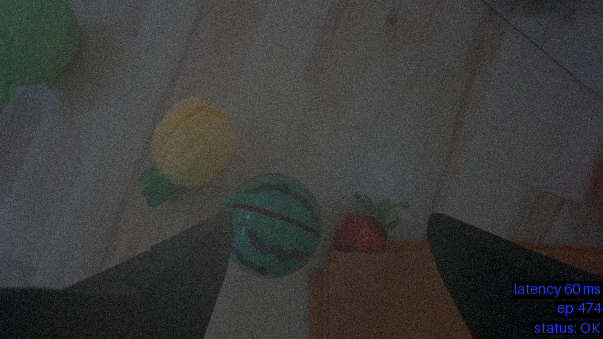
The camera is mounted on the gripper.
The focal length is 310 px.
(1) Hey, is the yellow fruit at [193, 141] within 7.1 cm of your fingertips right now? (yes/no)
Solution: No.
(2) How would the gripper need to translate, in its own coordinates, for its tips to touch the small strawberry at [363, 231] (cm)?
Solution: 2.6 cm right, 4.4 cm down, 7.0 cm forward.
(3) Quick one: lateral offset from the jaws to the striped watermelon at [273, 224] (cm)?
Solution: 2.7 cm left.
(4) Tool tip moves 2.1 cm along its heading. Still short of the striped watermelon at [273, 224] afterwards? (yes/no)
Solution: Yes.
